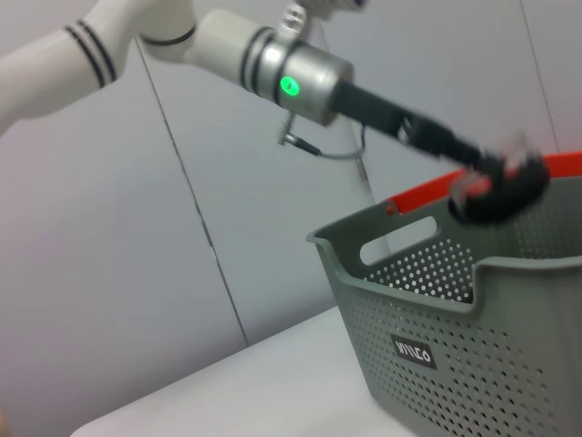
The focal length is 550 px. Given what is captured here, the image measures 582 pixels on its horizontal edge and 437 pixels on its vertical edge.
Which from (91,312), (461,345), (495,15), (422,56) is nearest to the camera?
(461,345)

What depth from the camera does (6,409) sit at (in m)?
0.93

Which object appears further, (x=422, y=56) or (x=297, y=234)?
(x=297, y=234)

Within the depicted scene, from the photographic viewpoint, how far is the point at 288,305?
100.8 cm

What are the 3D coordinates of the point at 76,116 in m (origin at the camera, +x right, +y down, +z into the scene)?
(-0.357, -0.168, 0.902)

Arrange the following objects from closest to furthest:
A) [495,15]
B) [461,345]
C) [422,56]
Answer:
[461,345] → [495,15] → [422,56]

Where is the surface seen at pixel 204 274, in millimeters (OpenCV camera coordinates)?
(-163, 96, 972)

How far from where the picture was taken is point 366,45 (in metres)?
0.88

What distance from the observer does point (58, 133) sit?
2.950ft

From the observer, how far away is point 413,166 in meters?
0.88

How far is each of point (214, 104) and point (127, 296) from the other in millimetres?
361

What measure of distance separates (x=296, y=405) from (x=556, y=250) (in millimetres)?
349

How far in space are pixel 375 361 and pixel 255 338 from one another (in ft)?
1.58

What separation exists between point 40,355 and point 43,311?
7.5 cm

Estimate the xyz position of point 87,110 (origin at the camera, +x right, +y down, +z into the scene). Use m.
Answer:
(-0.340, -0.179, 0.904)

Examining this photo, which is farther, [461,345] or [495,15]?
[495,15]

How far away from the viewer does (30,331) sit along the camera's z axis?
92.4 centimetres

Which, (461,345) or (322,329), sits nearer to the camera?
(461,345)

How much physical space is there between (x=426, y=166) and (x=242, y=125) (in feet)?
1.06

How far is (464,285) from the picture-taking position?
0.68 metres

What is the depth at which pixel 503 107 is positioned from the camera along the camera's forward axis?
0.69 m

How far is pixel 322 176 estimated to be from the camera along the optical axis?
991mm

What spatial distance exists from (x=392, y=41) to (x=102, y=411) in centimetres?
77.7
